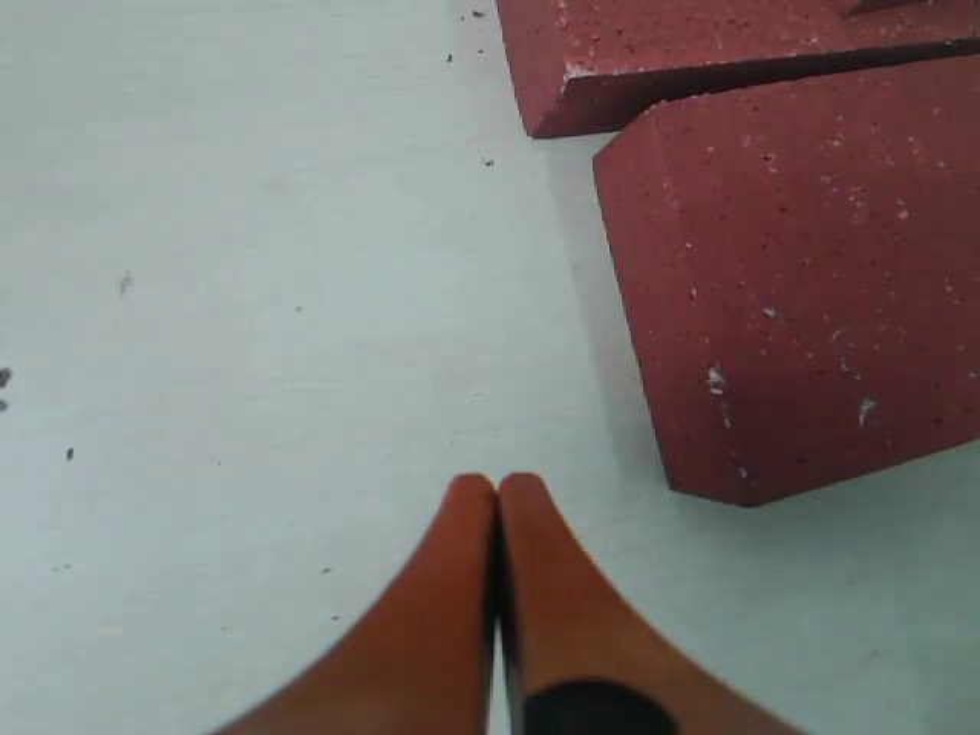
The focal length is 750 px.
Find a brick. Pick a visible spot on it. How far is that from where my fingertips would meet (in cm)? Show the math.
Where the fingertips would meet: pixel (498, 533), depth ≈ 12.0 cm
Brick: pixel (793, 221), depth ≈ 22.3 cm
Ahead = object depth − fingertip depth = 22.3 − 12.0 = 10.3 cm
Right of the fingertips ≈ 8.8 cm
Down from the fingertips ≈ -6.5 cm
Straight-line distance = √(ahead² + right² + down²) = √(10.3² + 8.8² + (-6.5)²) = 15.0 cm
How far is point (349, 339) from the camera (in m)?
0.238
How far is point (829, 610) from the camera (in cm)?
26.4
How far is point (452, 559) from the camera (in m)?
0.089
